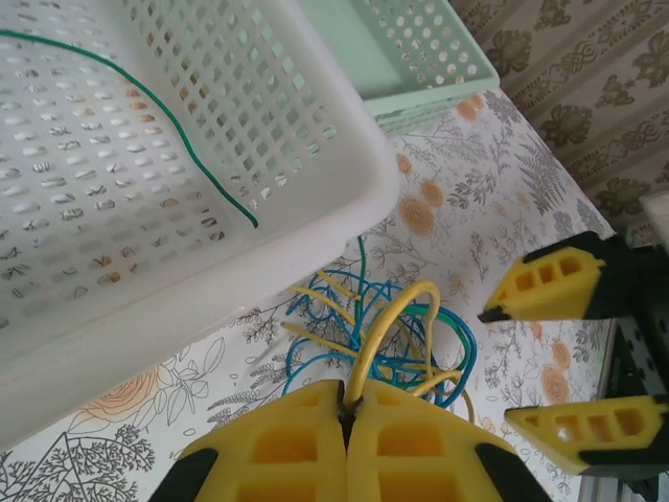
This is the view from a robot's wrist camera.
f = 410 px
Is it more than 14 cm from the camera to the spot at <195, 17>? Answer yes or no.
yes
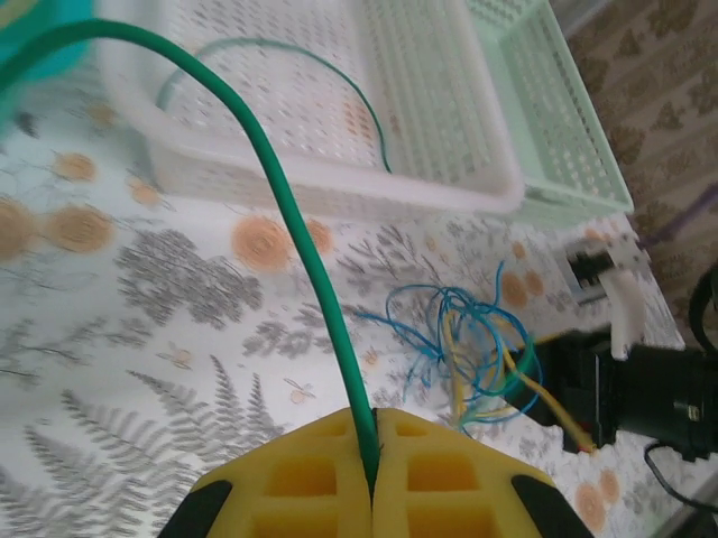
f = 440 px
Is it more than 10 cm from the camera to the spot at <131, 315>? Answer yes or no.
yes
